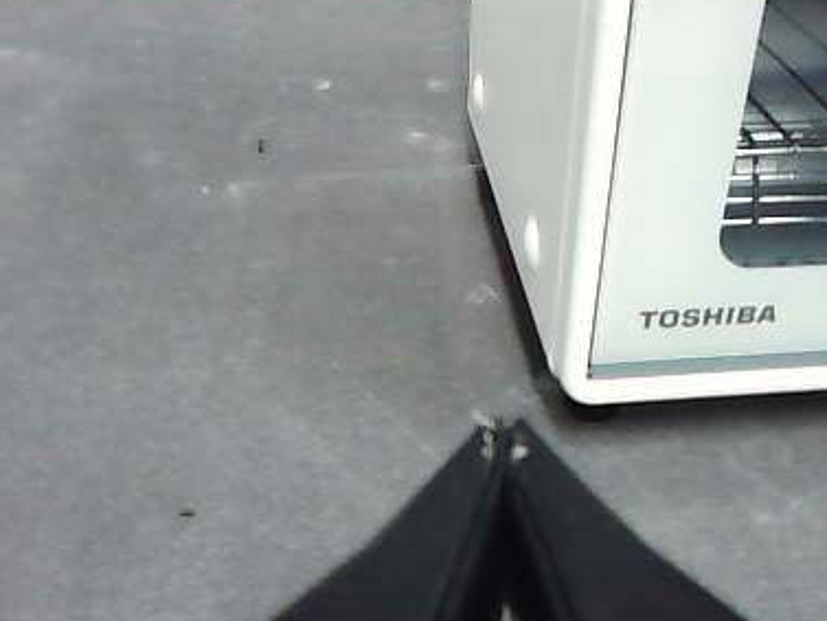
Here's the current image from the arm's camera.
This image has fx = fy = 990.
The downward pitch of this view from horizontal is 35 deg.
